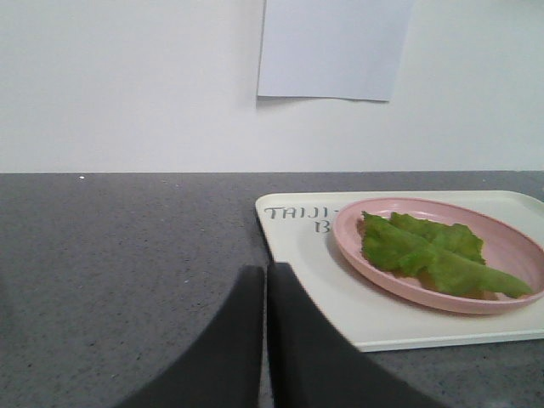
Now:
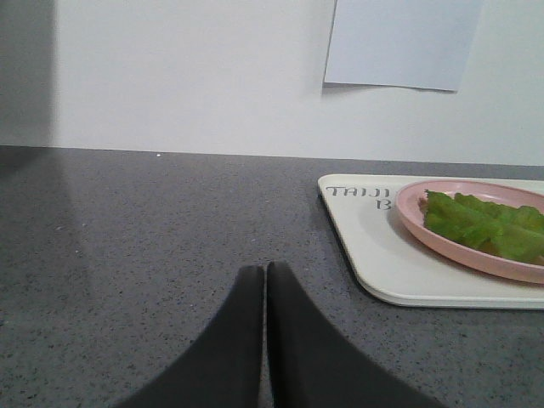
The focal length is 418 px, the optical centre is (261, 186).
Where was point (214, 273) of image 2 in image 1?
[141, 331]
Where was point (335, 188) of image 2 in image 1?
[273, 209]
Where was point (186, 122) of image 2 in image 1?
[112, 139]
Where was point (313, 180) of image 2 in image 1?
[250, 200]
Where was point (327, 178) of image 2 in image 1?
[266, 198]
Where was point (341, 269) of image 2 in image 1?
hidden
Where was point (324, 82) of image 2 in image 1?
[257, 95]
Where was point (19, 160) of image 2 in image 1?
out of view
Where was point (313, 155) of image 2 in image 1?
[251, 170]
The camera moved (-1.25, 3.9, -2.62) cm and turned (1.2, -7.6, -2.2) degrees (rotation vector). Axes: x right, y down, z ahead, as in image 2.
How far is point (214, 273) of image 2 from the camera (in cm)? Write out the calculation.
In image 1: (141, 331)
Lens distortion: small
With the camera's turn undone = (141, 331) rotated by (-1.2, 7.6, 2.2) degrees = (193, 333)
Parallax in y = 333 - 273 = 60 px
Pixels from centre = 333 - 186 = 147 px
Depth = (focal length · move down - pixels from centre · move ahead) / parallax = (418 · 3.9 - 147 · (-2.62)) / 60 = (1630.2 - (-385.14)) / 60 = 2015.34 / 60 = 33.6 cm
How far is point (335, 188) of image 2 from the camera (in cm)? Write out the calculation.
In image 1: (273, 209)
Lens distortion: small
With the camera's turn undone = (273, 209) rotated by (-1.2, 7.6, 2.2) degrees = (328, 220)
Parallax in y = 220 - 188 = 32 px
Pixels from centre = 220 - 186 = 34 px
Depth = (focal length · move down - pixels from centre · move ahead) / parallax = (418 · 3.9 - 34 · (-2.62)) / 32 = (1630.2 - (-89.08)) / 32 = 1719.28 / 32 = 53.7 cm
